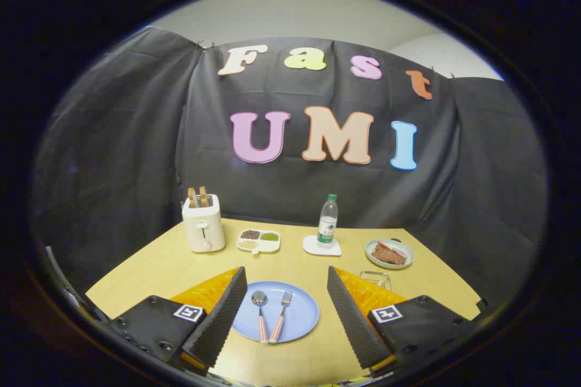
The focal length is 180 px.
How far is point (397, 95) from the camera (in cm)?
71.4
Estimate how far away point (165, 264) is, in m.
0.410
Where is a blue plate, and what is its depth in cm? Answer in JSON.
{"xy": [301, 320], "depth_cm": 28.8}
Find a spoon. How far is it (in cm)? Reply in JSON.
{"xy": [258, 296], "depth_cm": 34.9}
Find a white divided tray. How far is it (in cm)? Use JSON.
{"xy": [260, 246], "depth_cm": 57.9}
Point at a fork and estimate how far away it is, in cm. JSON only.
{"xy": [287, 293], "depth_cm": 37.0}
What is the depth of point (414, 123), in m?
0.747
